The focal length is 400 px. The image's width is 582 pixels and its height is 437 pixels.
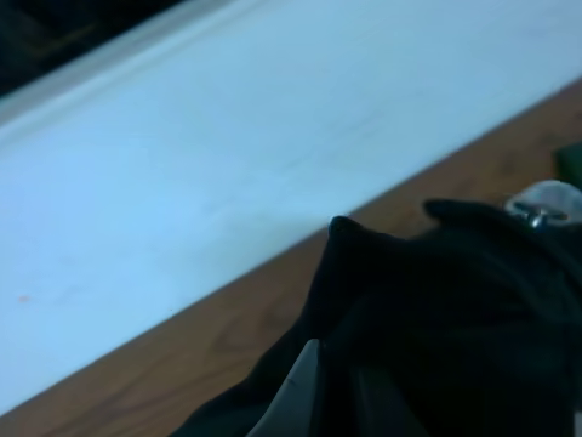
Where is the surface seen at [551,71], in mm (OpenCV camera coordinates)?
(453, -258, 641)

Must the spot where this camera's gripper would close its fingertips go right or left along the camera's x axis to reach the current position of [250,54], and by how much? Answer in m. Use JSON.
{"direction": "left", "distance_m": 0.055}

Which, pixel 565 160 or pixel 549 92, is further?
pixel 549 92

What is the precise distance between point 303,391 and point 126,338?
69.6cm

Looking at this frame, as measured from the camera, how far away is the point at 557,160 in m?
0.576

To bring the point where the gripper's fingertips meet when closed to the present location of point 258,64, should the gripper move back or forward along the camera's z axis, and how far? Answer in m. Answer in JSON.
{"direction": "forward", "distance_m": 0.384}

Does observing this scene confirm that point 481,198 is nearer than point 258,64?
No

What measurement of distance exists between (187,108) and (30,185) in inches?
7.84

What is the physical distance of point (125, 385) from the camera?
24.93 inches

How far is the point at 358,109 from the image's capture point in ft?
1.845

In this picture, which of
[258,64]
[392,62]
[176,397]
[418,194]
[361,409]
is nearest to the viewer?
[361,409]

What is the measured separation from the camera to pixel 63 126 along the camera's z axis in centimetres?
45.4

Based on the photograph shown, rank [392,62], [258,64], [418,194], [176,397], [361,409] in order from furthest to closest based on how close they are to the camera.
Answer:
1. [418,194]
2. [176,397]
3. [392,62]
4. [258,64]
5. [361,409]

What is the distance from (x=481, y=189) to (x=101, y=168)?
54.0 cm

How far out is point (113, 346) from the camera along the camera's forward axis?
2.249 feet

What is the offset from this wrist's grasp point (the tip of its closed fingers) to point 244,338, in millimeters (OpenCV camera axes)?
(-77, 146, 506)

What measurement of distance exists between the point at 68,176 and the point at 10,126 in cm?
7.5

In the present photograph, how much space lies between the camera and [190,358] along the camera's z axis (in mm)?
616

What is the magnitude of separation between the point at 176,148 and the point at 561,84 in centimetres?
67.3

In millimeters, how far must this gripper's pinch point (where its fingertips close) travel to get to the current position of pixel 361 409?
34

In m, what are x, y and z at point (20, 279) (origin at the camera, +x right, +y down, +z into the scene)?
(-0.357, 0.081, 0.554)

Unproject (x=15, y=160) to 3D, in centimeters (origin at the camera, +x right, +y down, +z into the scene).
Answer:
(-30.1, -6.3, 46.0)

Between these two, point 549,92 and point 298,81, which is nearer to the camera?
point 298,81

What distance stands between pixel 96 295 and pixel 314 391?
619 millimetres

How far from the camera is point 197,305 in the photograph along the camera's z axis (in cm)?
67.7

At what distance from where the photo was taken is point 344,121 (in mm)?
567

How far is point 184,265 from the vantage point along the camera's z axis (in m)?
0.630
